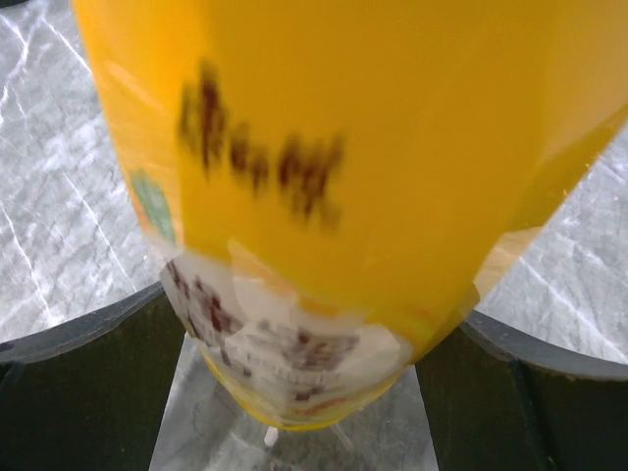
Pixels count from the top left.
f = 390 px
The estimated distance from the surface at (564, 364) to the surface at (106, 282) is 17.8cm.
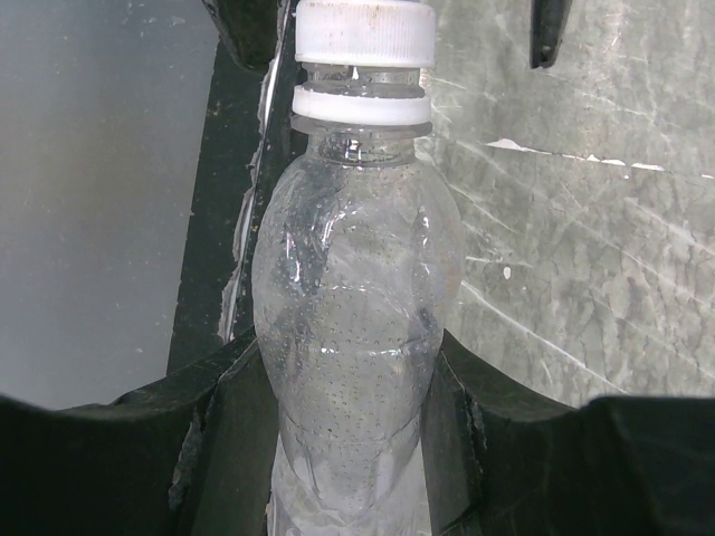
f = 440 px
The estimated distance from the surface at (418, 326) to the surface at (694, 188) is 27.0cm.
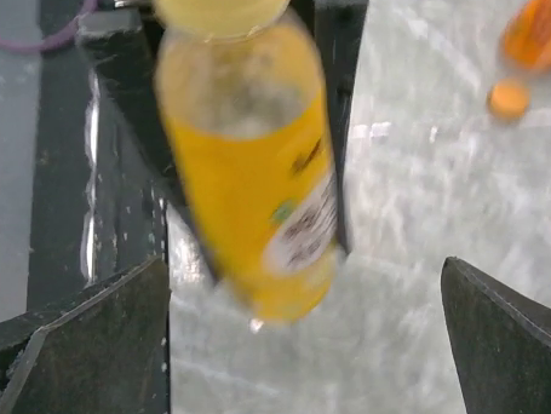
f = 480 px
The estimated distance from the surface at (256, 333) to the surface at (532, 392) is 33.6cm.
